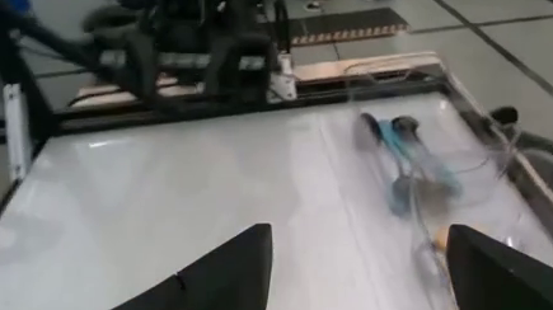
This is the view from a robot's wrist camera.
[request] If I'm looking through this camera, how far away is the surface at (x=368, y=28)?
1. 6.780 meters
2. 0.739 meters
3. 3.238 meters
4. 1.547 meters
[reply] 3.
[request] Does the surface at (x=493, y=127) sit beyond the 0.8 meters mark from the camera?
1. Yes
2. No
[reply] 2.
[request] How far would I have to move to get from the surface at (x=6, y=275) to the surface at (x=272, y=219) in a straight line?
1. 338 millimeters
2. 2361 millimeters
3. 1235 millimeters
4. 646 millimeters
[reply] 1.
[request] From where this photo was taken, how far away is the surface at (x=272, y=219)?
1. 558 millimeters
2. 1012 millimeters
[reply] 1.
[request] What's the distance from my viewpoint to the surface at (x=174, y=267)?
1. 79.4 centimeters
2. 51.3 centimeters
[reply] 2.
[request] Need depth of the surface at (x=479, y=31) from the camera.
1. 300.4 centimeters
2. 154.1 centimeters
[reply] 1.
